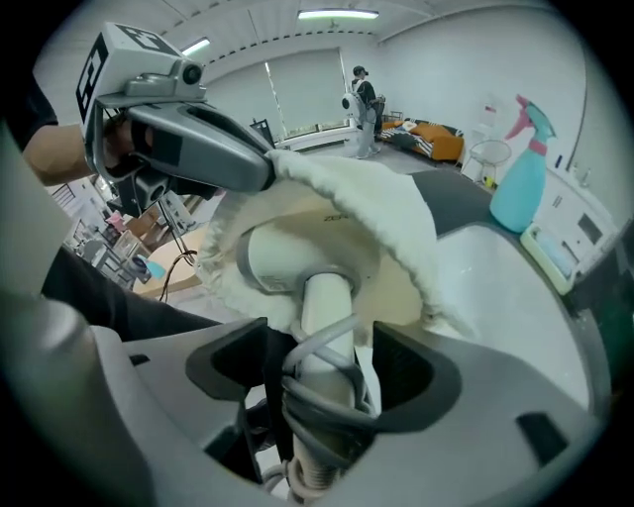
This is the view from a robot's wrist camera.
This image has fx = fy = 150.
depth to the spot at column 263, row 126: 256.2 cm
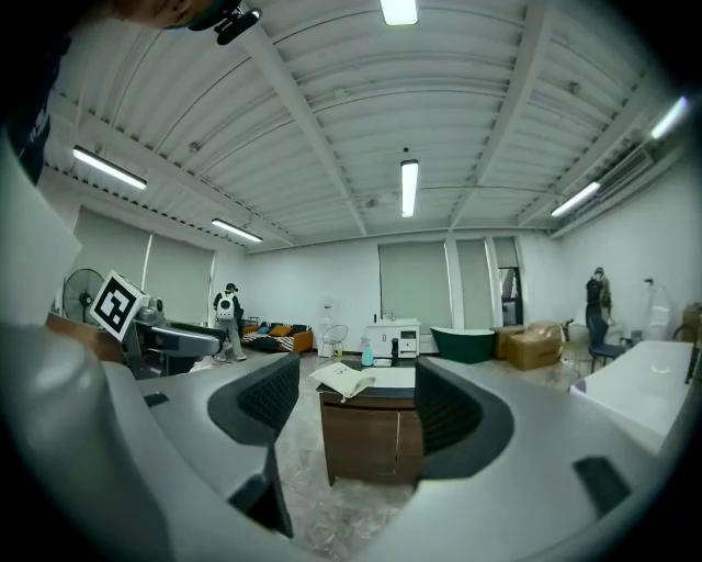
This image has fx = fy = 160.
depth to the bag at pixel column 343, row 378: 75.2 cm
